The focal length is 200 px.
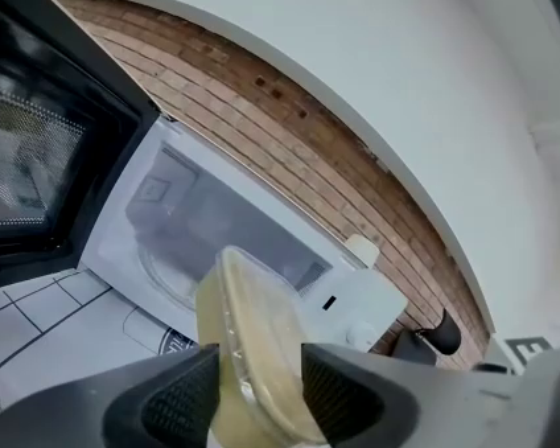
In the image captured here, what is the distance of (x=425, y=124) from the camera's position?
2.178 ft

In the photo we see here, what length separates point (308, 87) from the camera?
637mm

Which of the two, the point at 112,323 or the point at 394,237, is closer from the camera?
the point at 112,323

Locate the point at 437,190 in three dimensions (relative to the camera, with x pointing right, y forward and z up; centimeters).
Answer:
(62.2, 69.8, 14.2)

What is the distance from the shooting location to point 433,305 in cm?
93.2

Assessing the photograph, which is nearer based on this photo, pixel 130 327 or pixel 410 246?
pixel 130 327

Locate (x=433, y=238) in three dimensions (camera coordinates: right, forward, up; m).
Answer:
(0.761, 0.877, -0.054)

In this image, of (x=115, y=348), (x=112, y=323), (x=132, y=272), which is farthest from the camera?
(x=132, y=272)

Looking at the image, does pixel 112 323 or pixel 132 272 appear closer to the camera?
pixel 112 323

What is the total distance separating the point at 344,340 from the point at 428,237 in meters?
0.890

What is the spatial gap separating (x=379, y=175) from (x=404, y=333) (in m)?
0.713

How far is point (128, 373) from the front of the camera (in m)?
0.044

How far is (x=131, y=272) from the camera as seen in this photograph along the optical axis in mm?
228

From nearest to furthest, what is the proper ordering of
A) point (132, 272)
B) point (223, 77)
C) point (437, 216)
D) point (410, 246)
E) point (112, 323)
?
1. point (112, 323)
2. point (132, 272)
3. point (223, 77)
4. point (437, 216)
5. point (410, 246)

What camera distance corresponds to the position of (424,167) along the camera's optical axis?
2.215 ft

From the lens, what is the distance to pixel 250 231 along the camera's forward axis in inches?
20.12

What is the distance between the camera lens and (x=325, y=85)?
0.580m

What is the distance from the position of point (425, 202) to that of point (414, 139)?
253 mm

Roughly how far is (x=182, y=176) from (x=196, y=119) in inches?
14.10

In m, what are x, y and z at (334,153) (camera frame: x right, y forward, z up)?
(0.208, 0.742, 0.265)

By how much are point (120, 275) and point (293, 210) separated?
250mm

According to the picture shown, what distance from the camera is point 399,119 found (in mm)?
636
